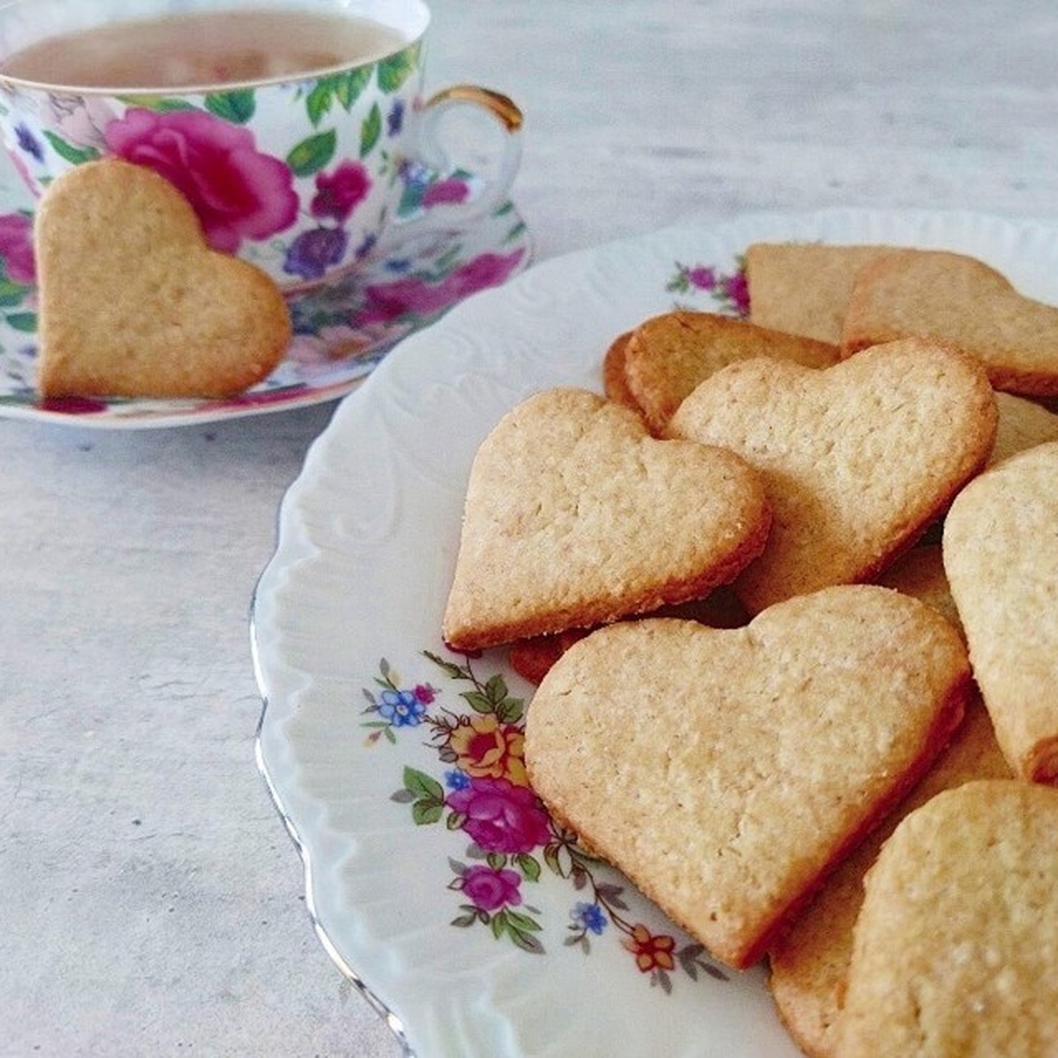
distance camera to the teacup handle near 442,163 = 0.416 m
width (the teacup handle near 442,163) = 0.022 m
